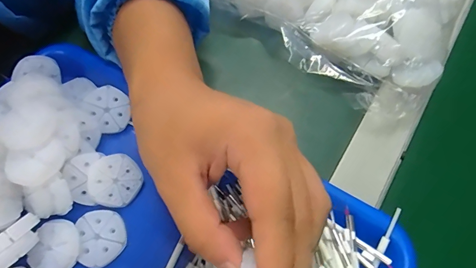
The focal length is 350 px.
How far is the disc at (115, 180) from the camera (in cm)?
25.9
